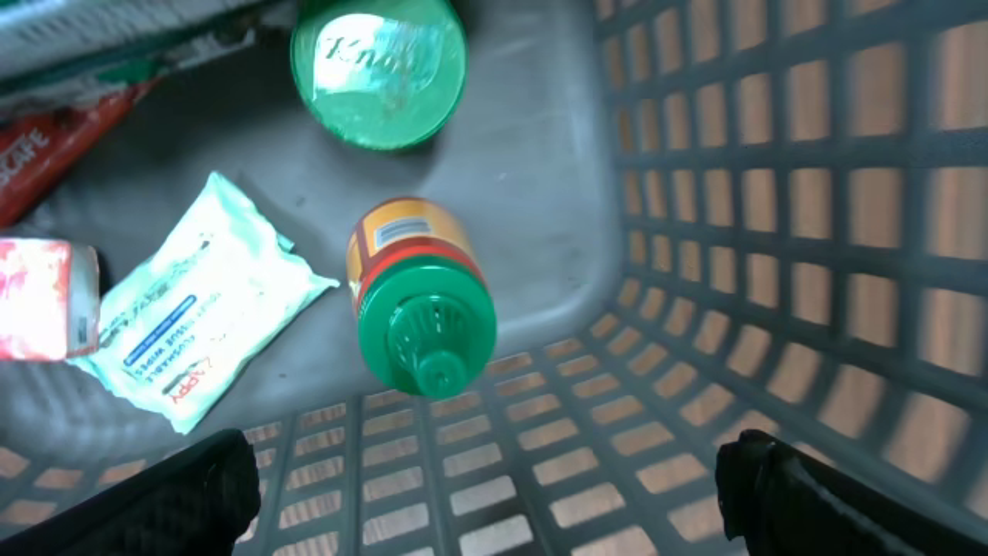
Question: Relative to the gripper, how far over to the left or right is the red-and-white packet @ 50,267? (in cm)
Answer: 20.3 centimeters to the left

